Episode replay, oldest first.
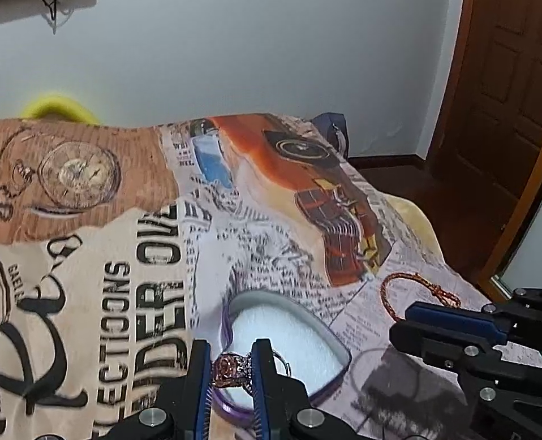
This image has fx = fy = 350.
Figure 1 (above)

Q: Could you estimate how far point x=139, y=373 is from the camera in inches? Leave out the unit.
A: 8.2
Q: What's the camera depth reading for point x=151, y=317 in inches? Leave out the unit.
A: 10.1
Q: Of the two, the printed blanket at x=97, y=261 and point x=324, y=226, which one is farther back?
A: point x=324, y=226
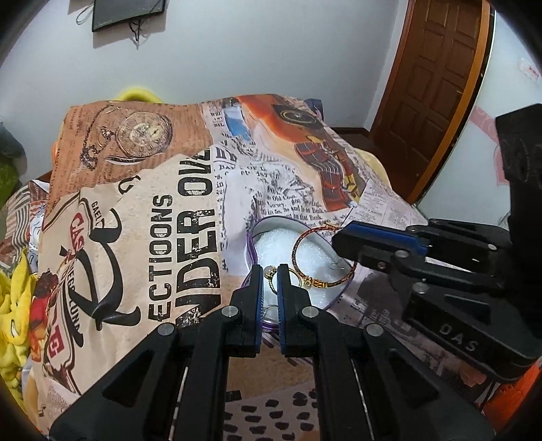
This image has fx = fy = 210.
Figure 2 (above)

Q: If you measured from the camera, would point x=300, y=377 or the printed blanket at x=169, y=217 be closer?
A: point x=300, y=377
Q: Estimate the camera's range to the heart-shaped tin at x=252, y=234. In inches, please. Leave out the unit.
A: 7.4
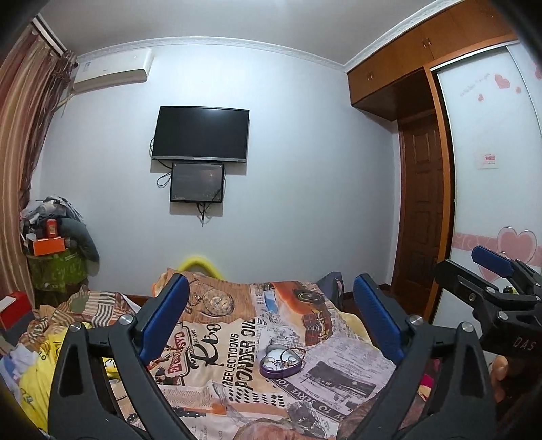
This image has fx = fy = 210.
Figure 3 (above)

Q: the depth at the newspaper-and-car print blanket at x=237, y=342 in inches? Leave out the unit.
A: 19.5
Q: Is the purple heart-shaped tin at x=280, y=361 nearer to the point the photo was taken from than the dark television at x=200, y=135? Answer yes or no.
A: Yes.
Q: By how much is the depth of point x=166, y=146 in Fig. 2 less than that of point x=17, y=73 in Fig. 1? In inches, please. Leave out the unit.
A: 22.0
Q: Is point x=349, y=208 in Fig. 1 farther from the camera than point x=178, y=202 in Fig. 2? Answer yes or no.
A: Yes.
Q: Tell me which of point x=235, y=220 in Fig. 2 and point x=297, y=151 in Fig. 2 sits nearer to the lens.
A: point x=235, y=220 in Fig. 2
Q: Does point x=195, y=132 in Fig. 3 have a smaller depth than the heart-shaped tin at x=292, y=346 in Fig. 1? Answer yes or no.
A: No.
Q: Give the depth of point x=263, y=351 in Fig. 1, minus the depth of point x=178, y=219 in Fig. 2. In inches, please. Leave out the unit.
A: -3.6
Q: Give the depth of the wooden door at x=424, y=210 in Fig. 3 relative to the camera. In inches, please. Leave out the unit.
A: 67.0
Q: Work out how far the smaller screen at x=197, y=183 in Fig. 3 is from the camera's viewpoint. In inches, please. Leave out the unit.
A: 56.3
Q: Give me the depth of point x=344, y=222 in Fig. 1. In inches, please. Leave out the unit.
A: 17.9
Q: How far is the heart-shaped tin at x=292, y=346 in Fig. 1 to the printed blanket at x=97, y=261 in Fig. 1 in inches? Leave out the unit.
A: 7.2
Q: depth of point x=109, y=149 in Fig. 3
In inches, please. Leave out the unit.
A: 49.2
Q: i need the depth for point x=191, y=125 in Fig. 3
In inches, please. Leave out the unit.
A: 54.4
